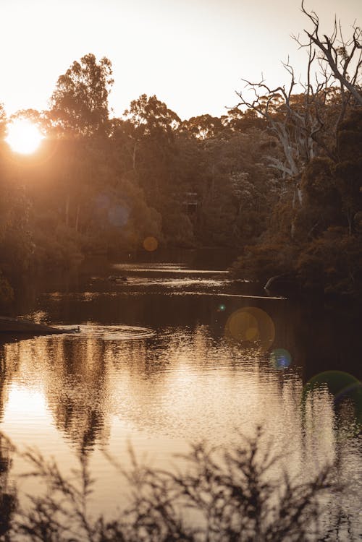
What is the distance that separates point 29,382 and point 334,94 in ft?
186

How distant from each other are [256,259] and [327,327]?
20.5 metres

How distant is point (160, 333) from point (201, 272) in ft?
119

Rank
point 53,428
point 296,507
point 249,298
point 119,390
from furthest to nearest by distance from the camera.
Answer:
1. point 249,298
2. point 119,390
3. point 53,428
4. point 296,507

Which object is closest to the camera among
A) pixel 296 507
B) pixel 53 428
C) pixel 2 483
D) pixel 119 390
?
pixel 296 507

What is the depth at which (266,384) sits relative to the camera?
2116cm

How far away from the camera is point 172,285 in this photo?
53281mm

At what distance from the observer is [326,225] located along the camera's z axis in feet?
168

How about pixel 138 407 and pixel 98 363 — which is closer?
pixel 138 407

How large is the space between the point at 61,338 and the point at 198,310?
11.7 metres

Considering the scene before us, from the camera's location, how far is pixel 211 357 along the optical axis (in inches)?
1008

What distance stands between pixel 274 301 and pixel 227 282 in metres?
12.5

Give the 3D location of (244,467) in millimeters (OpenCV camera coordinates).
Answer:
(960, 2989, 12586)

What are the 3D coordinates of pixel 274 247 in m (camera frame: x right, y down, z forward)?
(5.97, -1.51, 53.28)

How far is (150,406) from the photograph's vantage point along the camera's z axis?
60.4ft

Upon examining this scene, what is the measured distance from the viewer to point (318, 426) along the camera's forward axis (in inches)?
654

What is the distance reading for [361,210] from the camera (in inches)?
1772

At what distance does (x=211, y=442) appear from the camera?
15.3m

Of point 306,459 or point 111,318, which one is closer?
point 306,459

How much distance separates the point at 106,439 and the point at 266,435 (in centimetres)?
305

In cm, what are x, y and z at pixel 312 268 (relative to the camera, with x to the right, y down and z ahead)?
(754, -15, 4769)

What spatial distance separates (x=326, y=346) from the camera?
28.3 m
